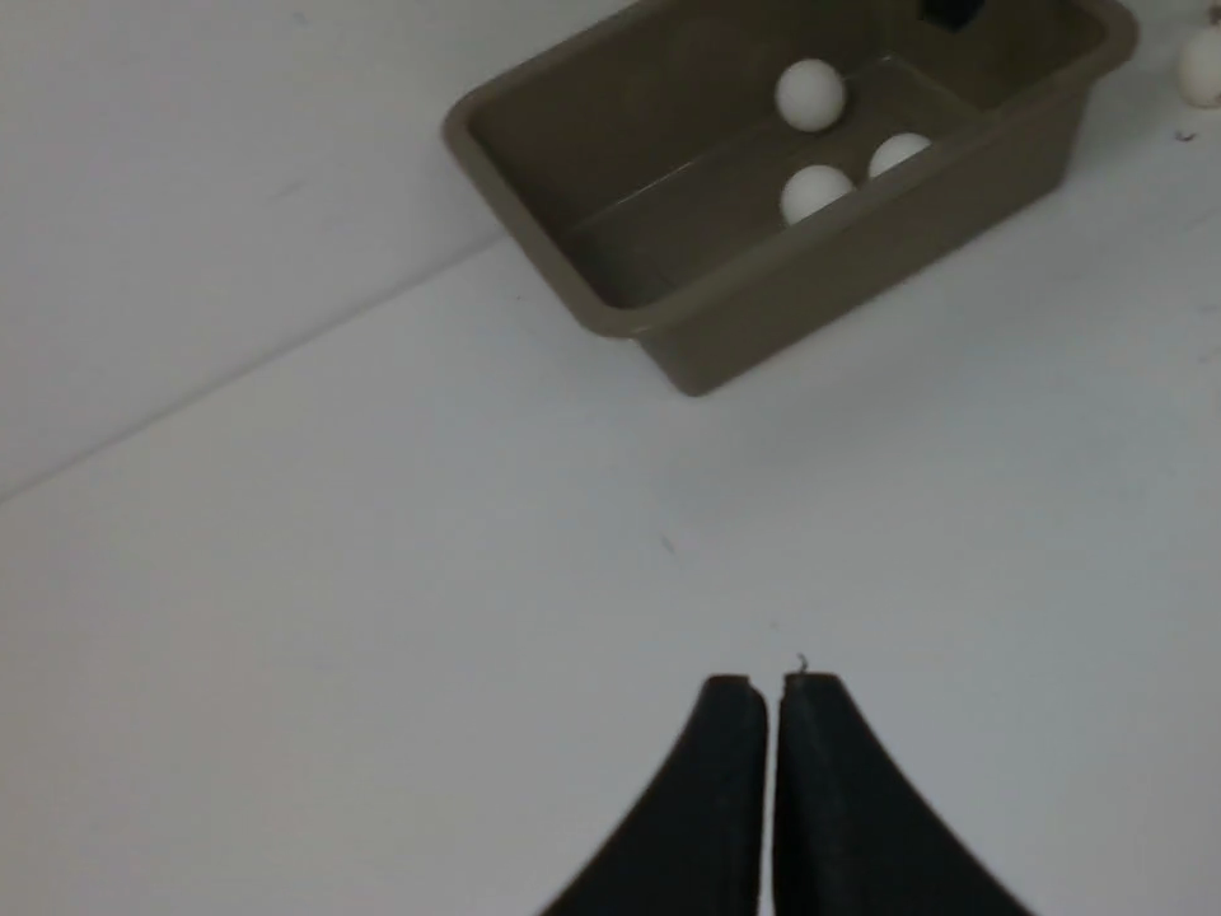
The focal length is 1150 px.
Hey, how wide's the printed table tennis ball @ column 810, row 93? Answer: It's about 0.04 m across.
